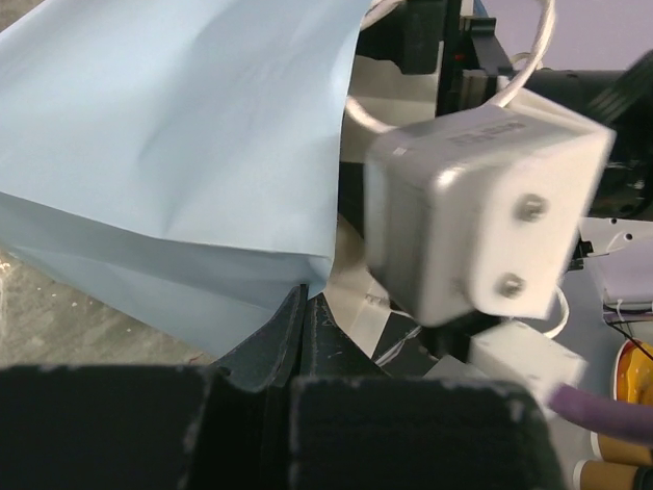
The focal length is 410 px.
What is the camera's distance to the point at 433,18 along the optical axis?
4.52 inches

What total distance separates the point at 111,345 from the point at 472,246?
320 millimetres

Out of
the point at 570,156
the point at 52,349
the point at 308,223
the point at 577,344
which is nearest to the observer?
the point at 570,156

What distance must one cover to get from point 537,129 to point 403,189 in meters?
0.032

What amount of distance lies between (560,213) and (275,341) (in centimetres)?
6.8

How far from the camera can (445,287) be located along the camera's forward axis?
0.278 feet

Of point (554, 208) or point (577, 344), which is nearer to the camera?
point (554, 208)

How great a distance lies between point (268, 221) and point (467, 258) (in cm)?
6.4

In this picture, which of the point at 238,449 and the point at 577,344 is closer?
the point at 238,449

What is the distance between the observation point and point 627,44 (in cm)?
62.3

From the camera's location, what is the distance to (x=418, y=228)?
0.260 ft

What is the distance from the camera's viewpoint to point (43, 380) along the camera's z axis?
0.108 feet

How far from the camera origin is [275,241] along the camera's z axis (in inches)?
4.88

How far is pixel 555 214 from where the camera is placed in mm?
85

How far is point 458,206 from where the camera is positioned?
76 mm

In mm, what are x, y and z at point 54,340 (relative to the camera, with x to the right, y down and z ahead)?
(-202, 71, 298)

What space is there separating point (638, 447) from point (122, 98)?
2.592 feet

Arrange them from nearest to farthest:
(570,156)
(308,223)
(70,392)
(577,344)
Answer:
(70,392) → (570,156) → (308,223) → (577,344)

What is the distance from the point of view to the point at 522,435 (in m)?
0.030

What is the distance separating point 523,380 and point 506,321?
16mm

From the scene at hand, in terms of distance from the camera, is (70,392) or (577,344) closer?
(70,392)

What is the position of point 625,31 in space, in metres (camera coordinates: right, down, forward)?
(0.456, -0.325, 0.620)

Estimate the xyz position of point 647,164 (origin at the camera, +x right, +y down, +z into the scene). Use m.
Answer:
(0.110, -0.027, 0.139)
